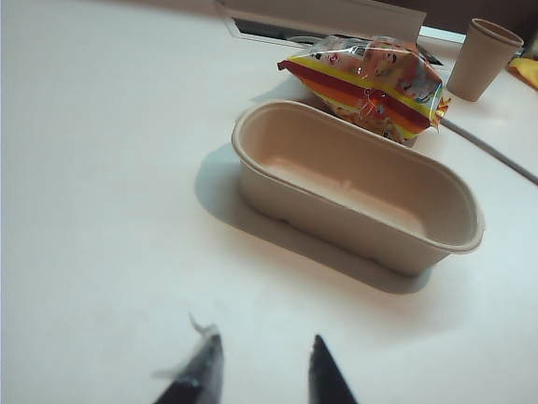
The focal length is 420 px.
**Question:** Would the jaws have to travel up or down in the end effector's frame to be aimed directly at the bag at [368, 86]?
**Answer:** down

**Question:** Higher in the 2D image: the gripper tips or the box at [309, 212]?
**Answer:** the box at [309, 212]

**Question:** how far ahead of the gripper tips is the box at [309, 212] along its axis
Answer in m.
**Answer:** about 0.176 metres

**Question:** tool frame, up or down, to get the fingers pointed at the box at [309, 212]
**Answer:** down

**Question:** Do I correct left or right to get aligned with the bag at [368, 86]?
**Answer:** right

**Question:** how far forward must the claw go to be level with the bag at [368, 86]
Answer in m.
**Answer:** about 0.343 metres

